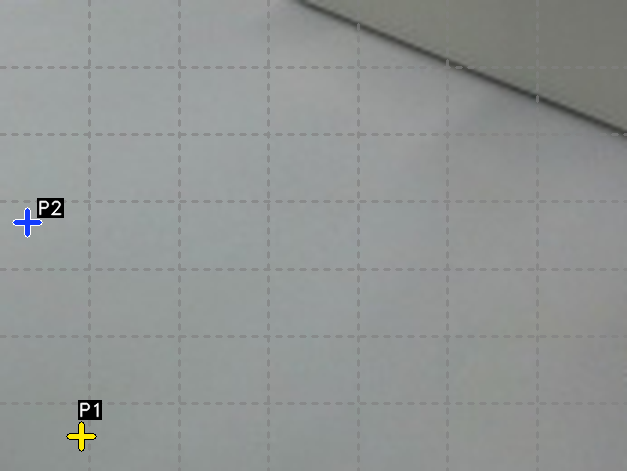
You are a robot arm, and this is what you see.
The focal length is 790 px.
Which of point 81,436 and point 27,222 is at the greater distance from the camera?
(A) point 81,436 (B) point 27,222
B
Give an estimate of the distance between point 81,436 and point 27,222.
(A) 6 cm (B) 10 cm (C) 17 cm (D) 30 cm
B
